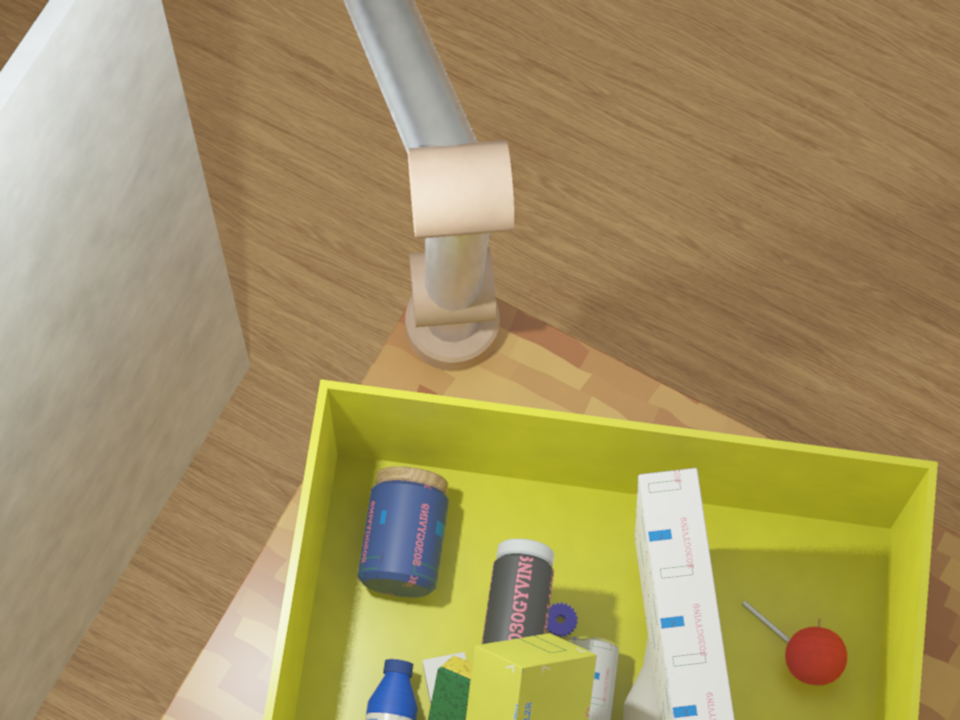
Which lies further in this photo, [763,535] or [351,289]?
[351,289]

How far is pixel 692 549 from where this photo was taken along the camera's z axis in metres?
2.223

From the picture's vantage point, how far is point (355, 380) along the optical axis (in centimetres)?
338.4

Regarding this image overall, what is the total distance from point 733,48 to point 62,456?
1.299m

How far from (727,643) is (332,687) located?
16.05 inches

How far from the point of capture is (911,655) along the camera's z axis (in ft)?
7.407

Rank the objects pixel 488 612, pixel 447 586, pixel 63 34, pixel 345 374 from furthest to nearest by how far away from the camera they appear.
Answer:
1. pixel 345 374
2. pixel 447 586
3. pixel 488 612
4. pixel 63 34

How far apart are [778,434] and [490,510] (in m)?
0.950

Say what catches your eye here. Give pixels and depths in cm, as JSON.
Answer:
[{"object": "gear", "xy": [566, 615], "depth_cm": 246.1}]

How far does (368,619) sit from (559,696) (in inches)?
12.46

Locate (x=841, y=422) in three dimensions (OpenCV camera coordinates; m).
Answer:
(0.509, 0.088, 3.370)

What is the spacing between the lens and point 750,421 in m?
3.369

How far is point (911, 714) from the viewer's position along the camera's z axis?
87.38 inches

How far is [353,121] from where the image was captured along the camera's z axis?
3518 mm

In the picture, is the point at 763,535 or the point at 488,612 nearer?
the point at 488,612

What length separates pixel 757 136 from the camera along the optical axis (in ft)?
11.536

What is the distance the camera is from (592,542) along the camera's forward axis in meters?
2.496

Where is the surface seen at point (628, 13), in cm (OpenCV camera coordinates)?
(22.2, -51.8, 358.2)
